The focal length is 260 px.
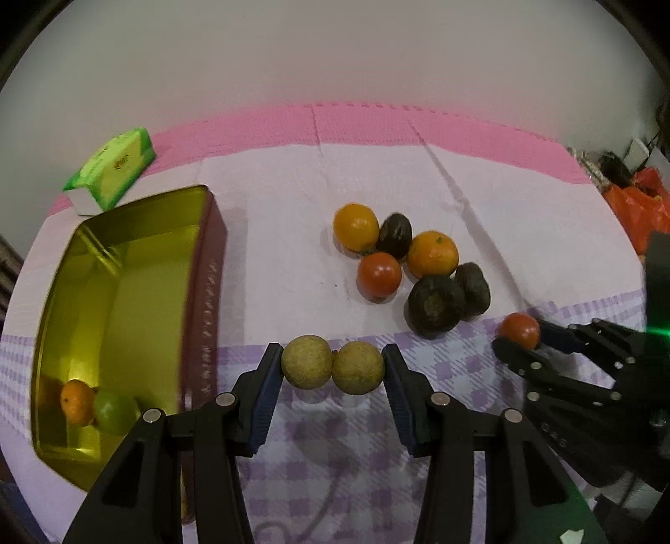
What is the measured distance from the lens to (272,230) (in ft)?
0.720

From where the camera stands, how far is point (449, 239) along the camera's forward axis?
0.182 meters

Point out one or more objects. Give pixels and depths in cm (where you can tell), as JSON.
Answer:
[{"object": "green fruit", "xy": [114, 411]}, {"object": "small orange fruit", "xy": [76, 402]}, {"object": "purple-checked cloth", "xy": [292, 460], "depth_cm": 13.0}]

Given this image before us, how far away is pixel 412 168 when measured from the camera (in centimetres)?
27.5

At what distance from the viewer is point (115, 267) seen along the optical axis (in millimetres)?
194

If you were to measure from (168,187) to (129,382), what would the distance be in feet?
0.768

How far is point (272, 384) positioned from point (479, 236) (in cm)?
22.6

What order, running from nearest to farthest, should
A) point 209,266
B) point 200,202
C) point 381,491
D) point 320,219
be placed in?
point 381,491, point 209,266, point 200,202, point 320,219

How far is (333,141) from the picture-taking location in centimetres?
30.0

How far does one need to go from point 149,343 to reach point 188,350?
0.257 feet

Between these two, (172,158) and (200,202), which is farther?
(172,158)

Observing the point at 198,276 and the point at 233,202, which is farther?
the point at 233,202

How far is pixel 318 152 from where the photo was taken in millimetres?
286

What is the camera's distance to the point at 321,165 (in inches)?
10.67

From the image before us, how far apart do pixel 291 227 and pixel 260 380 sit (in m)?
0.159

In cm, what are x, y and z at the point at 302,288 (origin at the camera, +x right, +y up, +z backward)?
(-2.3, -0.3, -19.1)

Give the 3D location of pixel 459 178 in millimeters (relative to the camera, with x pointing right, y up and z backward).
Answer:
(151, 128, -266)

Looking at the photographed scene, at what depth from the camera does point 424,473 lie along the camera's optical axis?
124mm
